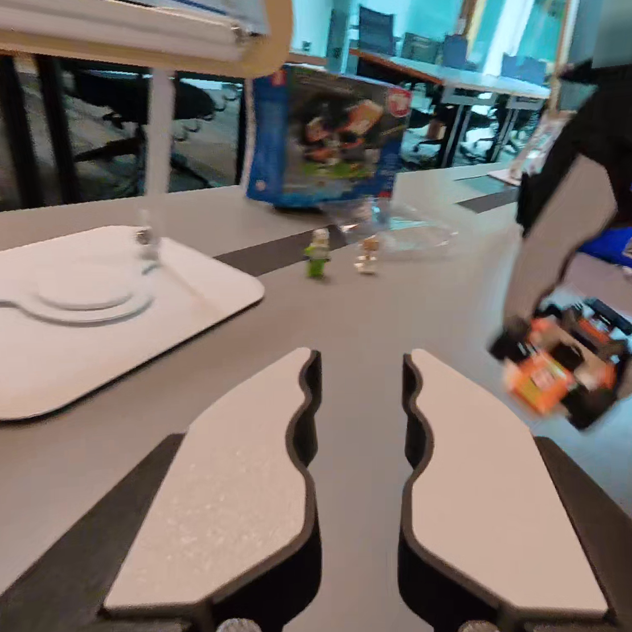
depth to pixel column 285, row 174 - 56.5 cm.
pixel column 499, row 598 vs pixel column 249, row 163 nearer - Pixel column 499, row 598.
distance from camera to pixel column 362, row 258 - 47.6 cm.
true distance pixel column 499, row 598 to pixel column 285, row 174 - 54.8 cm.
